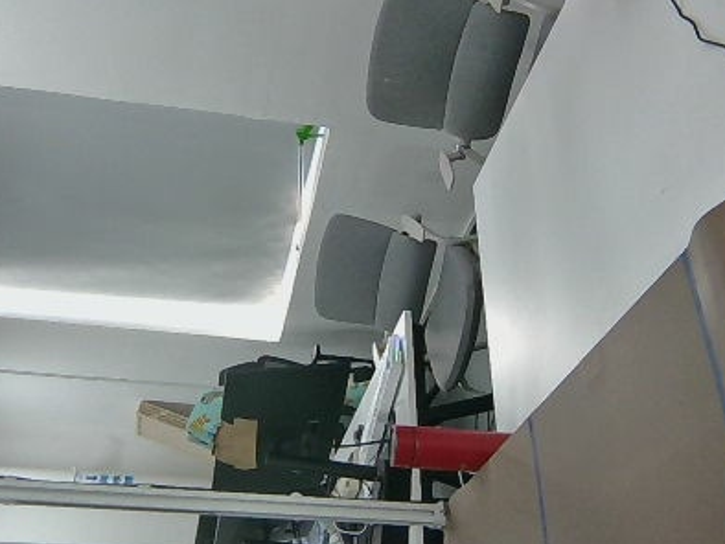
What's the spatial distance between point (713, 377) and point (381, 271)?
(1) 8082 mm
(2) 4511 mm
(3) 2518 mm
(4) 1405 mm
(3) 2518 mm
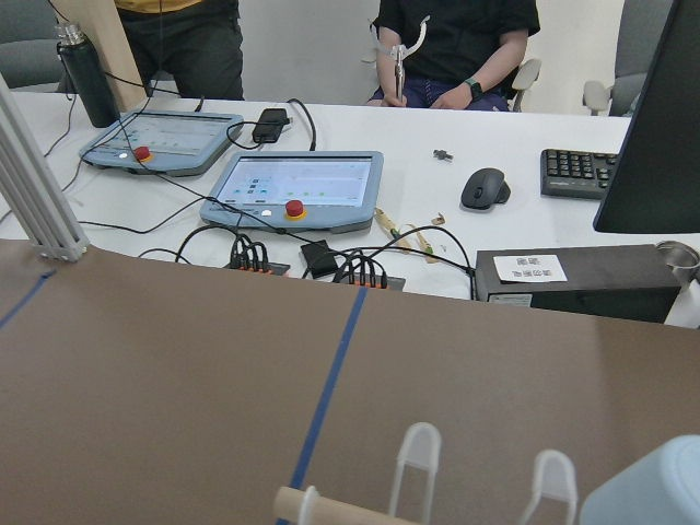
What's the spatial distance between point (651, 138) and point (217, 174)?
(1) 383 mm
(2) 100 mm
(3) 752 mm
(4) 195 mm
(3) 752 mm
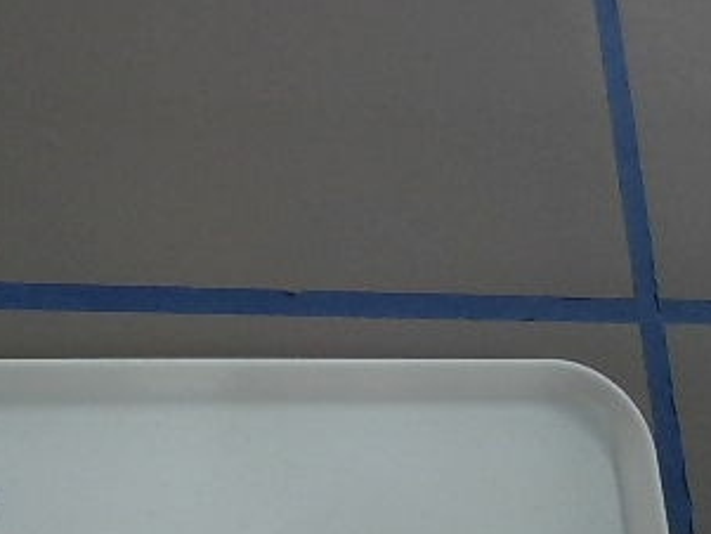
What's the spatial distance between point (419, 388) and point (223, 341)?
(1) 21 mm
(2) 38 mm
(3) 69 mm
(3) 69 mm
